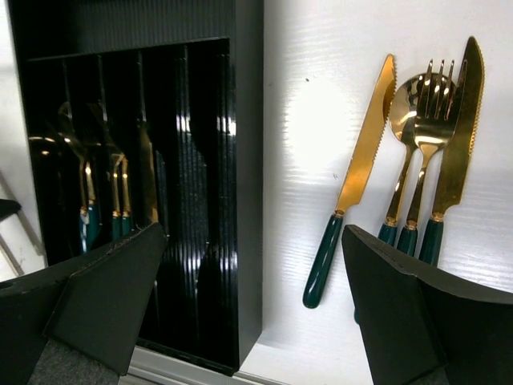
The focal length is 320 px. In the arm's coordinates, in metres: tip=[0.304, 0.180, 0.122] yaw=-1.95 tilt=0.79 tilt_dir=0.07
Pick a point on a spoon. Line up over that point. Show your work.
Spoon: pixel (403, 104)
Where the gripper would land: (312, 192)
Error right in the image ≈ 0.061 m
Error up in the image ≈ 0.065 m
Image right, in the arm's axes = (cos(yaw), sin(yaw)) = (cos(-1.95), sin(-1.95)) = (-0.370, -0.929)
Image up, in the arm's axes = (-sin(yaw), cos(yaw)) = (0.929, -0.370)
Move = error right · image right + error up · image up = 0.061 · (-0.370, -0.929) + 0.065 · (0.929, -0.370) = (0.038, -0.081) m
Target = tip + move = (0.304, 0.180) + (0.038, -0.081) = (0.342, 0.099) m
Distance to move = √(0.038² + (-0.081)²) = 0.089 m
Lined up before the move (within 0.02 m)? 0.089 ≥ 0.02, so no
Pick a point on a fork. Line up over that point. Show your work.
Fork: pixel (437, 120)
Where the gripper would land: (312, 192)
Error right in the image ≈ 0.082 m
Error up in the image ≈ 0.054 m
Image right, in the arm's axes = (cos(yaw), sin(yaw)) = (cos(-1.95), sin(-1.95)) = (-0.370, -0.929)
Image up, in the arm's axes = (-sin(yaw), cos(yaw)) = (0.929, -0.370)
Move = error right · image right + error up · image up = 0.082 · (-0.370, -0.929) + 0.054 · (0.929, -0.370) = (0.020, -0.096) m
Target = tip + move = (0.304, 0.180) + (0.020, -0.096) = (0.324, 0.084) m
Distance to move = √(0.020² + (-0.096)²) = 0.098 m
Lined up before the move (within 0.02 m)? 0.098 ≥ 0.02, so no
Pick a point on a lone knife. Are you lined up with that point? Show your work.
Lone knife: pixel (357, 168)
Where the gripper would land: (312, 192)
Error right in the image ≈ 0.033 m
Error up in the image ≈ 0.021 m
Image right, in the arm's axes = (cos(yaw), sin(yaw)) = (cos(-1.95), sin(-1.95)) = (-0.370, -0.929)
Image up, in the arm's axes = (-sin(yaw), cos(yaw)) = (0.929, -0.370)
Move = error right · image right + error up · image up = 0.033 · (-0.370, -0.929) + 0.021 · (0.929, -0.370) = (0.007, -0.038) m
Target = tip + move = (0.304, 0.180) + (0.007, -0.038) = (0.311, 0.142) m
Distance to move = √(0.007² + (-0.038)²) = 0.039 m
Lined up (within 0.02 m)? 0.039 ≥ 0.02, so no
